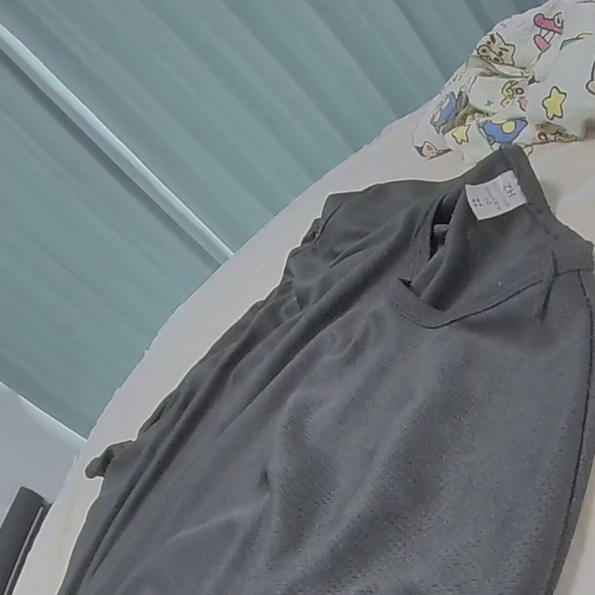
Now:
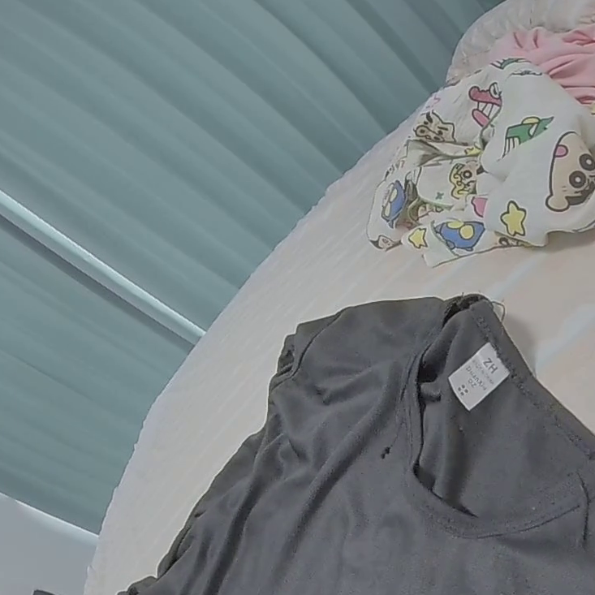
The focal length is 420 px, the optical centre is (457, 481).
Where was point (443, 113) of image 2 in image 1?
[507, 35]
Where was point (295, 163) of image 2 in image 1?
[355, 103]
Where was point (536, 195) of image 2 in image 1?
[577, 79]
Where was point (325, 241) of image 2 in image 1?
[371, 165]
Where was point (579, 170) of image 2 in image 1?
out of view
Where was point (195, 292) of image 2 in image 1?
[230, 213]
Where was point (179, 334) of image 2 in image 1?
[208, 250]
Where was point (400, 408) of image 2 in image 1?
[411, 249]
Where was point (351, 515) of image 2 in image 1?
[339, 338]
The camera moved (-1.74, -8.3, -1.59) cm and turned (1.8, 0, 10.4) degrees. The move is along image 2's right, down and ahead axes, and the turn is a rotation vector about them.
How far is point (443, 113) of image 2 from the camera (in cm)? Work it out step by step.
In image 1: (507, 35)
Lens distortion: too large to triangulate
Depth ≈ 31.7 cm
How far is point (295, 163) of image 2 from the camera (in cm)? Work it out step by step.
In image 1: (355, 103)
Lens distortion: too large to triangulate
Depth ≈ 119.7 cm
